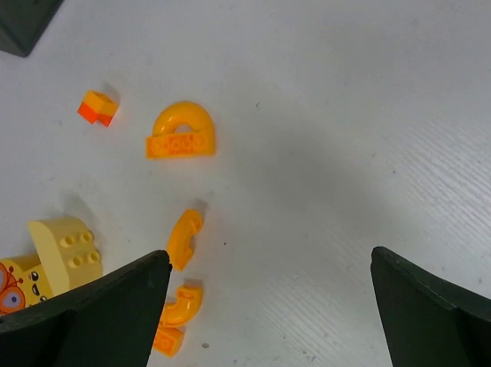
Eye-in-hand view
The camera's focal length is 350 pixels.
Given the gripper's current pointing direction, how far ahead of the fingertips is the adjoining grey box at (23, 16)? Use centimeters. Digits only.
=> 18.7
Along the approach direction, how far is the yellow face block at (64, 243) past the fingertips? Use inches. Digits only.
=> 2.4
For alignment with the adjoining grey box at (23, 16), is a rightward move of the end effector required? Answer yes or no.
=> no
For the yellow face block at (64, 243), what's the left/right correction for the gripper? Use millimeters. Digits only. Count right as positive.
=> -149
